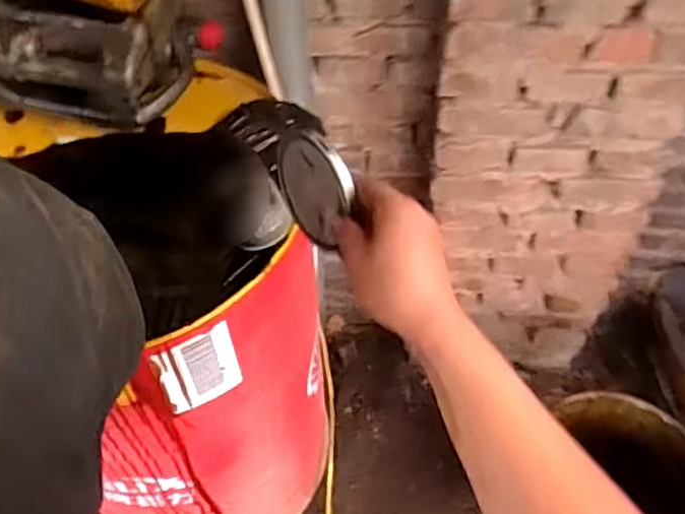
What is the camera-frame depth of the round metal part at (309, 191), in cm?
52.5
